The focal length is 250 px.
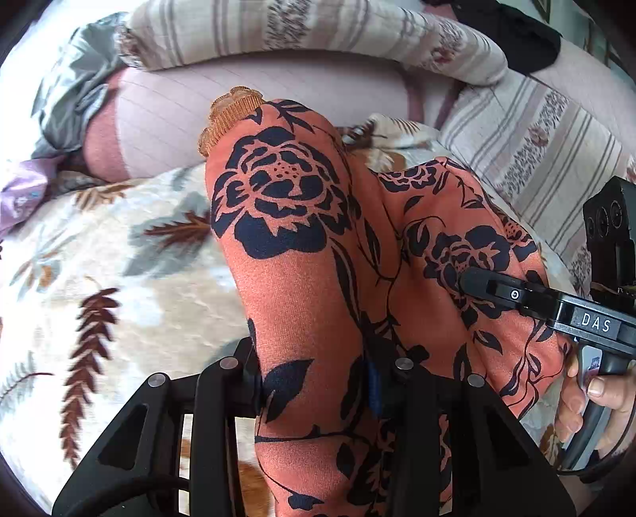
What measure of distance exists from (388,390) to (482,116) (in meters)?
0.642

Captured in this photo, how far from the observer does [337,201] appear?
0.366 feet

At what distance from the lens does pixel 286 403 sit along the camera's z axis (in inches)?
2.84

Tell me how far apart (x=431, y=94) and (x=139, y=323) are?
0.803 m

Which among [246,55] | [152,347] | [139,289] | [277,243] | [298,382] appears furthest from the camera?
[246,55]

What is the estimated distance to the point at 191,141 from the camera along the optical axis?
1.126ft

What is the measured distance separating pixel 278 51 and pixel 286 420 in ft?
1.654

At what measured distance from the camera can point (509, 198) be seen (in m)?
0.413

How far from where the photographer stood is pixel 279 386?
0.243 feet

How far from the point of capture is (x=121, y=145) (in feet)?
0.923

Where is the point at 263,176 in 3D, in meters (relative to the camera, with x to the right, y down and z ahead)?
(-0.024, -0.040, 0.110)

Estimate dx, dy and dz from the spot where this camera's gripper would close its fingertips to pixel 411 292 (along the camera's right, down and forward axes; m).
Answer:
(0.061, -0.015, 0.015)

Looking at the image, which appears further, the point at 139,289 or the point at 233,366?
the point at 139,289

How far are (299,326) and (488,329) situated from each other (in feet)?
0.443

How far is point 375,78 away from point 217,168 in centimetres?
50.4

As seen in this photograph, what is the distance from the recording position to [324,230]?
0.330ft

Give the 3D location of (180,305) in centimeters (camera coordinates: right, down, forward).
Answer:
(-12.7, 4.2, 20.4)

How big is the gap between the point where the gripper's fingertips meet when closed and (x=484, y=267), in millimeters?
121

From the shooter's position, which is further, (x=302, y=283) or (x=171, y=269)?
(x=171, y=269)

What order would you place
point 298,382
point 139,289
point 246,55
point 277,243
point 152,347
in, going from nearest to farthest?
point 298,382 → point 277,243 → point 152,347 → point 139,289 → point 246,55

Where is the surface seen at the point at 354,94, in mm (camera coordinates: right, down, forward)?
(82, -343, 420)

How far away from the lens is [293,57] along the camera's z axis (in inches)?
13.28

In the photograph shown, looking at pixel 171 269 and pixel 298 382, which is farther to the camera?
pixel 171 269

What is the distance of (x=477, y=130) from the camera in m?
0.427

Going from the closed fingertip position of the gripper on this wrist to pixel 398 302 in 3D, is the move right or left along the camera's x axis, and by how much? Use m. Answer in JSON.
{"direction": "right", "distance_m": 0.051}

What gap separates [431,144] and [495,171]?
0.563 feet

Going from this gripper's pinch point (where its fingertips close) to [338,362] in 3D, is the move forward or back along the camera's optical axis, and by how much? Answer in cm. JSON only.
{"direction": "back", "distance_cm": 4.9}
